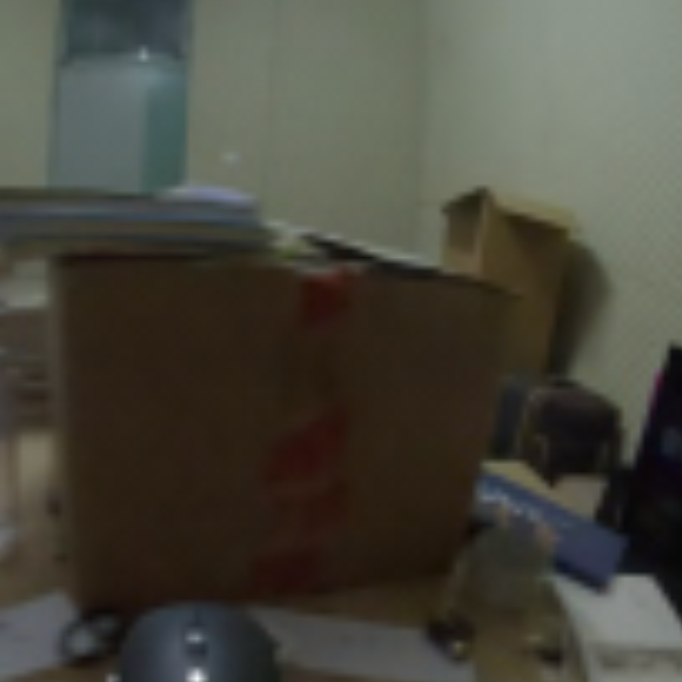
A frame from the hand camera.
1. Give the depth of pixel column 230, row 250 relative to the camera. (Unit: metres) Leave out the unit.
0.45
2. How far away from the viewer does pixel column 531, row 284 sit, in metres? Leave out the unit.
2.24
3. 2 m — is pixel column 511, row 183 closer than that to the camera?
No.
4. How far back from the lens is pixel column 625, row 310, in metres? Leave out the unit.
2.02
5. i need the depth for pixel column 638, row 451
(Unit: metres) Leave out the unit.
1.52
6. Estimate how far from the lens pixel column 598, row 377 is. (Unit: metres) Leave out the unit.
2.16
